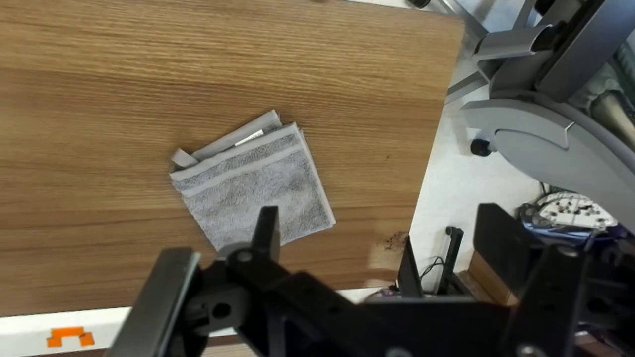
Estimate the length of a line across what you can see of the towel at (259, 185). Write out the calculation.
Real size: about 17.4 cm
Opposite edges: (191, 213), (313, 164)
Size in pixels = sqrt((313 - 191)^2 + (213 - 164)^2) = 131 px
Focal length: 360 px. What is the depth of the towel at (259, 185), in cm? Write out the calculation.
Depth = focal length * real size / size in pixels = 360 * 17.4 / 131 = 47.8 cm
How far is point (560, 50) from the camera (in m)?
0.617
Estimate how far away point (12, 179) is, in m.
0.433
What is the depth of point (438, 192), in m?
1.568
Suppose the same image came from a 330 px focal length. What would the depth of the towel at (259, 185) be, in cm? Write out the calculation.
Depth = focal length * real size / size in pixels = 330 * 17.4 / 131 = 43.8 cm
